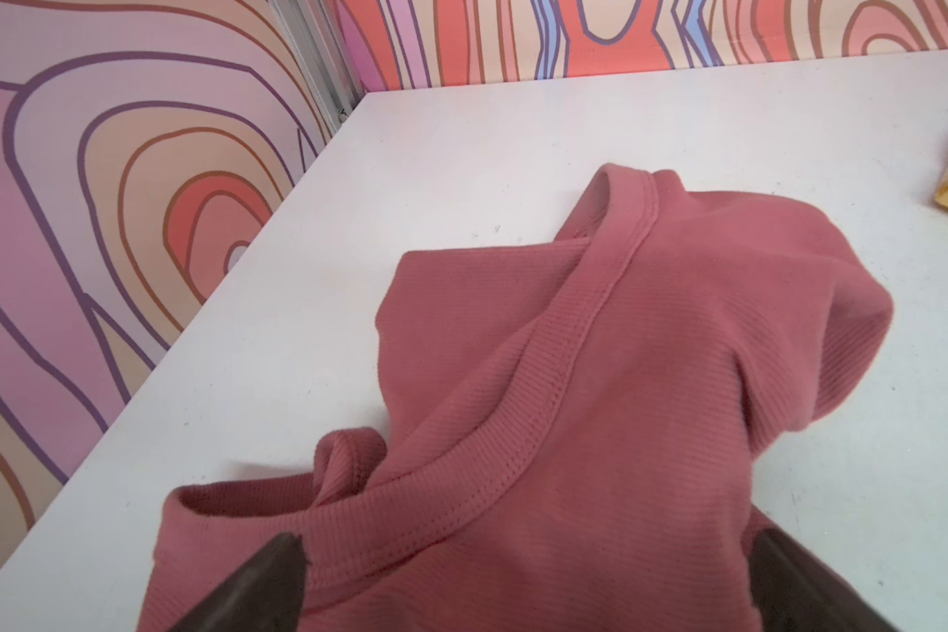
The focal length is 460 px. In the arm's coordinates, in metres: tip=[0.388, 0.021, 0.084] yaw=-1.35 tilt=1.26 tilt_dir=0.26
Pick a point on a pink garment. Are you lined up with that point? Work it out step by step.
Pink garment: pixel (528, 574)
Where the gripper would land if lowered vertically: (533, 595)
Gap right in the image ≈ -0.001 m
Gap up in the image ≈ 0.004 m
Image right, in the arm's axes = (cos(yaw), sin(yaw)) = (cos(-1.35), sin(-1.35)) = (0.219, -0.976)
Image up, in the arm's axes = (-sin(yaw), cos(yaw)) = (0.976, 0.219)
Move = gap right * image right + gap up * image up = -0.001 * (0.219, -0.976) + 0.004 * (0.976, 0.219) = (0.004, 0.002) m
New position = tip + move = (0.388, 0.021) + (0.004, 0.002) = (0.392, 0.023) m
Distance to move = sqrt(0.004^2 + 0.002^2) = 0.004 m
Lined up (within 0.02 m)? 0.004 < 0.02, so yes
